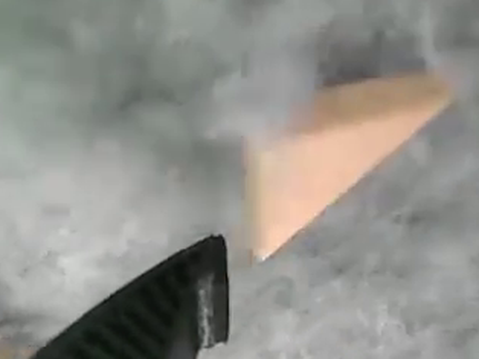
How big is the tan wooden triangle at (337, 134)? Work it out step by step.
Real size ≈ 3.8 cm
Edge pixels: (250, 207), (409, 75)
Size in the image = √((409 − 250)² + (207 − 75)²) = 207 px
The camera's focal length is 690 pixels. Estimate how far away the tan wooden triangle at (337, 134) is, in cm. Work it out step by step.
Depth = focal length × real size ÷ size in the image = 690 × 3.8 ÷ 207 = 12.7 cm
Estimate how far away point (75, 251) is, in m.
0.13
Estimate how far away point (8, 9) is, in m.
0.11
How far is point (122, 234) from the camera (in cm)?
13.2
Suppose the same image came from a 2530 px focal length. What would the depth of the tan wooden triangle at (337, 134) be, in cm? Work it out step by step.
Depth = focal length × real size ÷ size in the image = 2530 × 3.8 ÷ 207 = 46.4 cm
